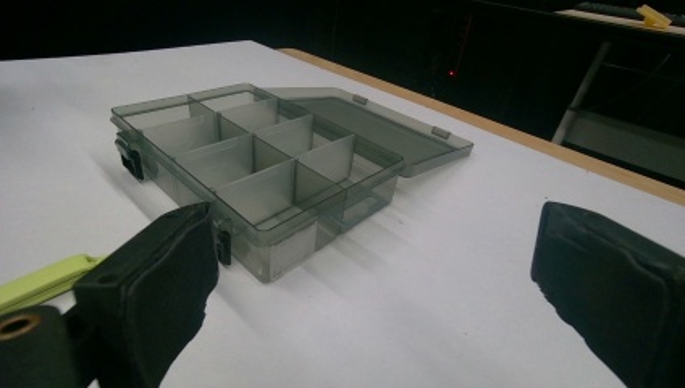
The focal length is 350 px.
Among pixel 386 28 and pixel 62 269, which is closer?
pixel 62 269

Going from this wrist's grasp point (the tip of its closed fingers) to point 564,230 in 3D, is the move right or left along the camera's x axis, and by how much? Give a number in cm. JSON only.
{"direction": "right", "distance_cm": 4.0}

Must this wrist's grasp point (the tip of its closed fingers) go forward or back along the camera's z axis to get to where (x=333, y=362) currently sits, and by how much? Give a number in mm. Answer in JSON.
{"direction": "forward", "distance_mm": 57}

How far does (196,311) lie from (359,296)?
138 millimetres

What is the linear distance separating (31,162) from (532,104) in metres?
1.801

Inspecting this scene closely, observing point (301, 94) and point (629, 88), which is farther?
point (629, 88)

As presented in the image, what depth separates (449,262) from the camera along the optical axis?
23.5 centimetres

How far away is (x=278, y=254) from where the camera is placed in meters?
0.193

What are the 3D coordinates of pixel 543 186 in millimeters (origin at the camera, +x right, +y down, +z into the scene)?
(193, -7, 334)

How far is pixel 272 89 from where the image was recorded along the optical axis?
1.494 feet

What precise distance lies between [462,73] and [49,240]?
6.292 feet

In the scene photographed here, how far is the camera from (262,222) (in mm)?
243

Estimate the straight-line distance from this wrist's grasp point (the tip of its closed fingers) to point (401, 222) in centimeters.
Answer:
15.8

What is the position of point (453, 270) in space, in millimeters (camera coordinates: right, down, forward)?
(73, 51, 230)

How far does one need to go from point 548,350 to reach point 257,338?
0.155 metres

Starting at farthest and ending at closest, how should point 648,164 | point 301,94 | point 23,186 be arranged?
point 648,164 > point 301,94 > point 23,186

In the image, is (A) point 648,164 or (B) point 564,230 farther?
(A) point 648,164

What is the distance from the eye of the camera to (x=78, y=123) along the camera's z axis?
33.4 cm

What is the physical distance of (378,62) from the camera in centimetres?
168.7

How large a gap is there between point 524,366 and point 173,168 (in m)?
0.231

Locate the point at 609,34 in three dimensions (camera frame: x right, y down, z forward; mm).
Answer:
(689, -409, 897)

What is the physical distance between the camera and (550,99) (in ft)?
5.125

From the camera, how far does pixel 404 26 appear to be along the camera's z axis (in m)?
1.611

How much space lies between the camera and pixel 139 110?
28.6cm

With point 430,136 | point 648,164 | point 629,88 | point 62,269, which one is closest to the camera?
point 62,269

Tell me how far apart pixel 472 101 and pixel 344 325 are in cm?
185.4

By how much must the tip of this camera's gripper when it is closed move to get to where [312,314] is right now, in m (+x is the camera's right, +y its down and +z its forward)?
(-0.025, 0.059, 0.078)
